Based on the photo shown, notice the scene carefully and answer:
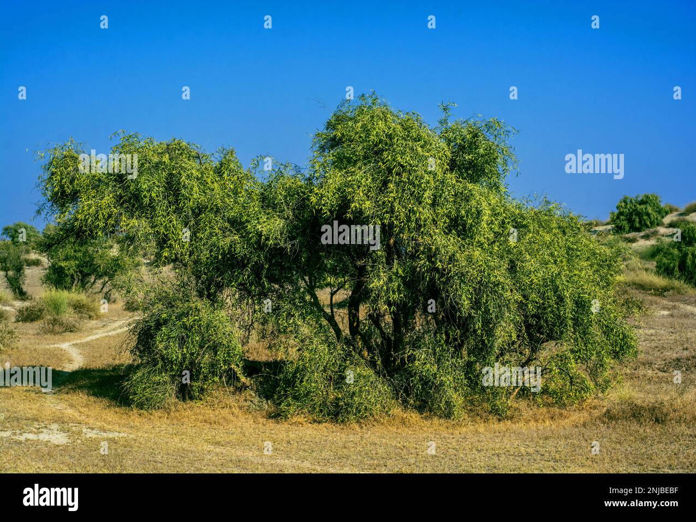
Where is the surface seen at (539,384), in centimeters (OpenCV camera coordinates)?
(464, 298, 1589)

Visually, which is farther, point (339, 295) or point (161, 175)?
point (339, 295)

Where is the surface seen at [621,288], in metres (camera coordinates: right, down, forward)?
(12.44, 1.25, 29.83)

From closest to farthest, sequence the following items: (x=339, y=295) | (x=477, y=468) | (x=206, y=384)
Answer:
1. (x=477, y=468)
2. (x=206, y=384)
3. (x=339, y=295)

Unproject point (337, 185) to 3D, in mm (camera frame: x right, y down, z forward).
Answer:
(-232, -1683, 14728)

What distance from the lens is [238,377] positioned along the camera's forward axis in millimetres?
17495

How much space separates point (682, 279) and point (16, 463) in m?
35.3

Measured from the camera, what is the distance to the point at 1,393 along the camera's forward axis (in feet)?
58.5

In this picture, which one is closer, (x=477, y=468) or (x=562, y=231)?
(x=477, y=468)

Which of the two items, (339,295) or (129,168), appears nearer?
(129,168)

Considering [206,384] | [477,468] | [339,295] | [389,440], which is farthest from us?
[339,295]

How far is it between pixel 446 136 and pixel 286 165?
410cm

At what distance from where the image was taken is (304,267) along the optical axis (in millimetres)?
16192

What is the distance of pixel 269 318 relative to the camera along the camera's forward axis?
53.9 ft

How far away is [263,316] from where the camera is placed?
54.5 feet

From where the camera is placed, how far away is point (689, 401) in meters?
15.5

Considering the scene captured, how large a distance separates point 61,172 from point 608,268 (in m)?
15.0

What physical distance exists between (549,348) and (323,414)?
5.86 meters

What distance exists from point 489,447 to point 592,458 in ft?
6.49

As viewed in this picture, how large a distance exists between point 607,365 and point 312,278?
758 centimetres

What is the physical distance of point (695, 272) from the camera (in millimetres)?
36896

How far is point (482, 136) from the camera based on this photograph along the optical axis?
16363 mm

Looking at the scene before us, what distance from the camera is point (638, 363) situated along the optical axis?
859 inches
